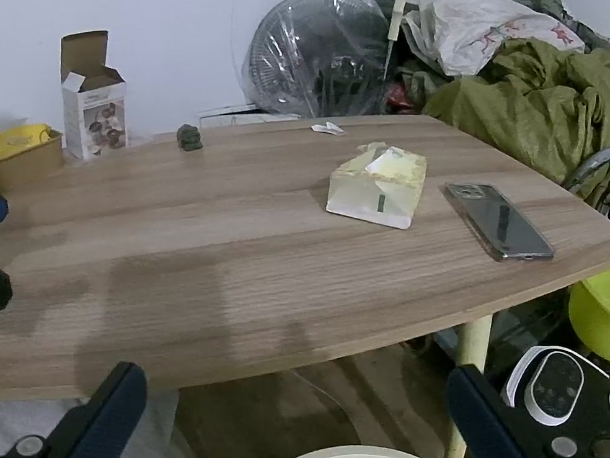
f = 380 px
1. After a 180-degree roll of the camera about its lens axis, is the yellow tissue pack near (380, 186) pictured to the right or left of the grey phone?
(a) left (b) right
b
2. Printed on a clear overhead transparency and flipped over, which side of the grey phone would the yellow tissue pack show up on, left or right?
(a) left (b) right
b
